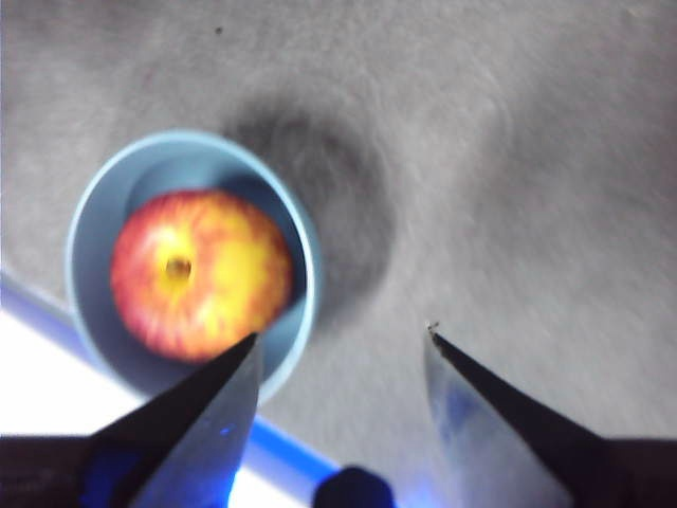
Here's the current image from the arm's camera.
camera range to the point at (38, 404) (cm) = 31
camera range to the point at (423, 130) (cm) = 22
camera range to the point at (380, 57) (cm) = 23
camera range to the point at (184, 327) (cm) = 19
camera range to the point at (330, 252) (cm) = 24
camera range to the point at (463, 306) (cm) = 23
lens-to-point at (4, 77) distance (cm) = 29
